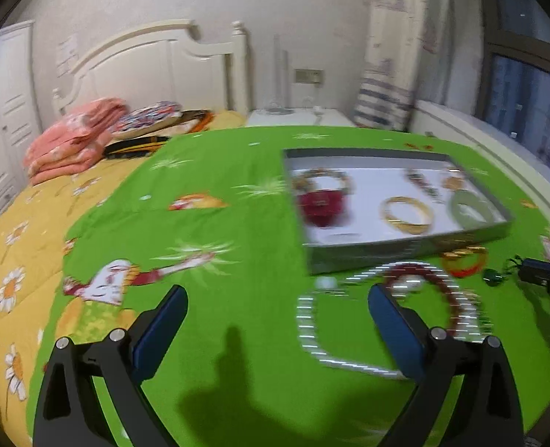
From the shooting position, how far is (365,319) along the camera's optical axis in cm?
14.2

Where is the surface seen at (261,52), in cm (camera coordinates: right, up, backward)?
(-8.2, 95.9, -101.4)

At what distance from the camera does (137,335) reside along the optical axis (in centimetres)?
6.8

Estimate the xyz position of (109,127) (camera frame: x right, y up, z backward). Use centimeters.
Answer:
(-93.0, 53.8, -94.4)

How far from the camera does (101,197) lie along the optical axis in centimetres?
60.0

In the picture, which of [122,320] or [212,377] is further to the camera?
[122,320]

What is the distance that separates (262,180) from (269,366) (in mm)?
218

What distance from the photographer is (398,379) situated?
104mm

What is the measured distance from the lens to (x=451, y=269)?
0.534 ft

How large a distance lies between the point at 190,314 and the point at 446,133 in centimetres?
85.6

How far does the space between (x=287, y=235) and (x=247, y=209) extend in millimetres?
57

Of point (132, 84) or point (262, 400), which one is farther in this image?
point (132, 84)

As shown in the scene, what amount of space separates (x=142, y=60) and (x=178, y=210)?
137.7cm

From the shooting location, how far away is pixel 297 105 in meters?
1.226

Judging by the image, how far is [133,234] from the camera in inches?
8.40

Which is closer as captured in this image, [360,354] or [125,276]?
[360,354]

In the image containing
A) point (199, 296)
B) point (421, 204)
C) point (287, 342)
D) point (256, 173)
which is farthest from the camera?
point (256, 173)

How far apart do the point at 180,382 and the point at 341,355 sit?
0.106 m

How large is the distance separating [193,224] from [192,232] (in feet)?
0.037

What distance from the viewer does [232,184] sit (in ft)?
0.916

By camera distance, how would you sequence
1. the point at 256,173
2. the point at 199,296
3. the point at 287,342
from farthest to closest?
the point at 256,173
the point at 199,296
the point at 287,342

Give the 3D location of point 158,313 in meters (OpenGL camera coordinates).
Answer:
(-0.051, -0.039, -0.084)

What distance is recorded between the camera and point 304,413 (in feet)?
0.319
